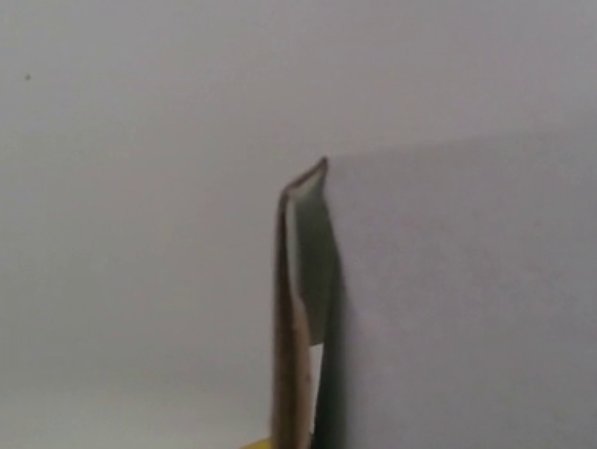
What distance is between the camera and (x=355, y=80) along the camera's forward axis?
0.706 feet

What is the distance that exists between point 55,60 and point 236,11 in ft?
0.20

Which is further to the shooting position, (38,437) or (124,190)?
(124,190)

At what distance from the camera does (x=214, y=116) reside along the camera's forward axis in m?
0.20

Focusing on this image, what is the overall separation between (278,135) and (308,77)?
2.5cm

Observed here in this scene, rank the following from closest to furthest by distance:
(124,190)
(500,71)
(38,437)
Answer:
1. (38,437)
2. (124,190)
3. (500,71)

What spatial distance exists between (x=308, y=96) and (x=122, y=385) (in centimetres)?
11.1

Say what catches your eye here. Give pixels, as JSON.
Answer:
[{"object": "paper box", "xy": [547, 368]}]

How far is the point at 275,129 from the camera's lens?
204mm

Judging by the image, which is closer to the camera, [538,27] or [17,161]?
[17,161]

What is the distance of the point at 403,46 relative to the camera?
223mm

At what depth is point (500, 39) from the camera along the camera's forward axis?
0.23 metres

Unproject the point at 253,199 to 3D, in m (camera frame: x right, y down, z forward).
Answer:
(-0.014, -0.008, 0.196)

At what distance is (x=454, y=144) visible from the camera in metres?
0.22

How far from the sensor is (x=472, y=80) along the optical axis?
225 mm

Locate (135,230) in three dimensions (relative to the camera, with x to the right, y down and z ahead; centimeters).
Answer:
(-5.0, 0.2, 18.6)

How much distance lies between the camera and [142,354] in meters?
0.18

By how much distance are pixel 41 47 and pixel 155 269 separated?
8.1 centimetres
